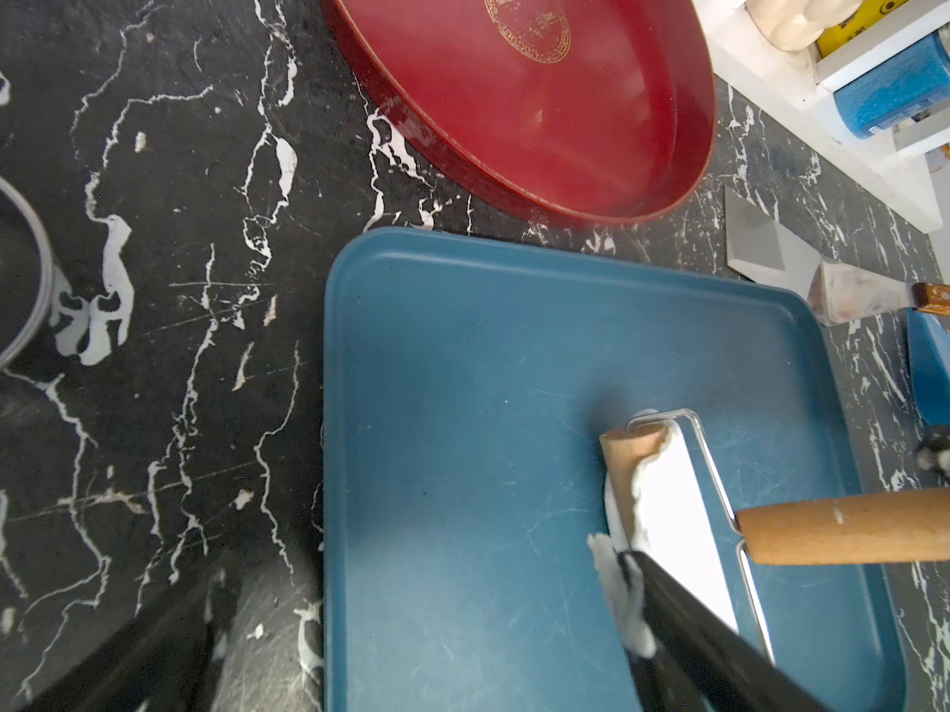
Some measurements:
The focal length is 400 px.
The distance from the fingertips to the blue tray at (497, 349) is 11.8 centimetres.
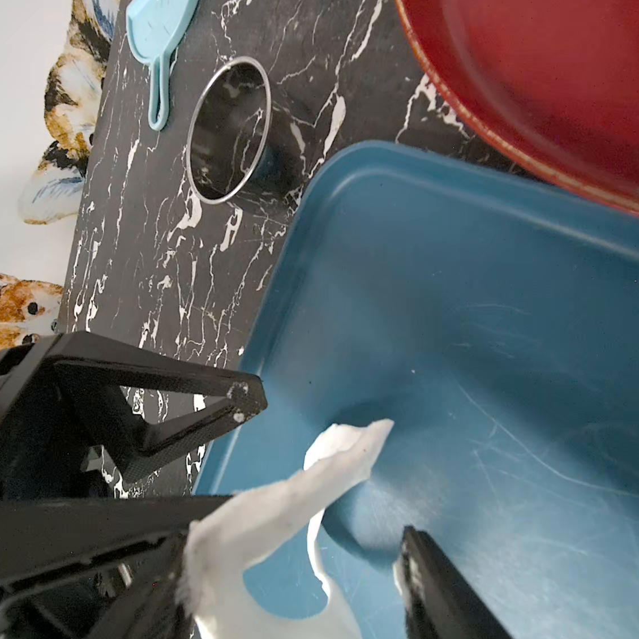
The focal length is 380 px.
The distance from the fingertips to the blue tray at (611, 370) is 10.9 centimetres.
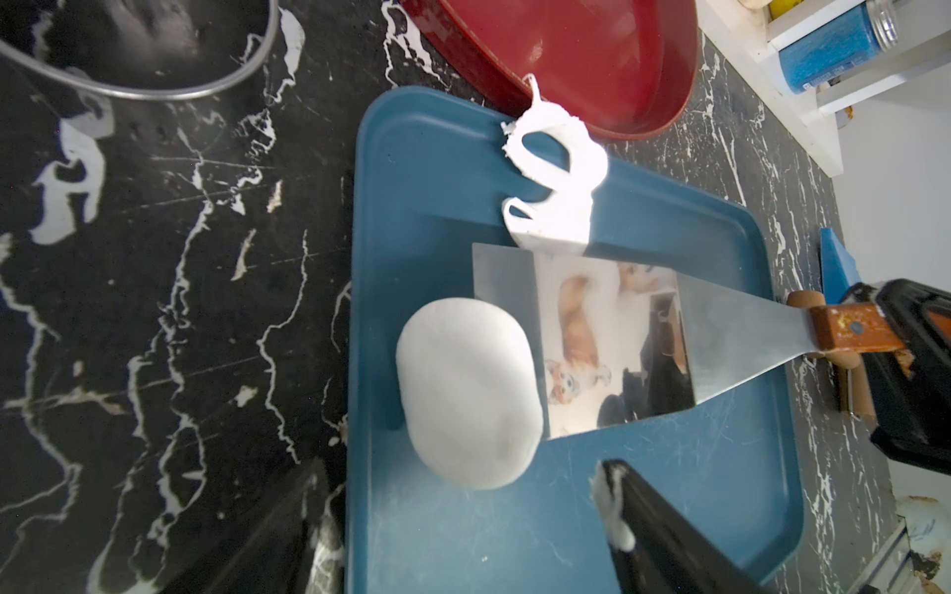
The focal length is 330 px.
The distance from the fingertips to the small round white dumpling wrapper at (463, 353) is 3.4 centimetres.
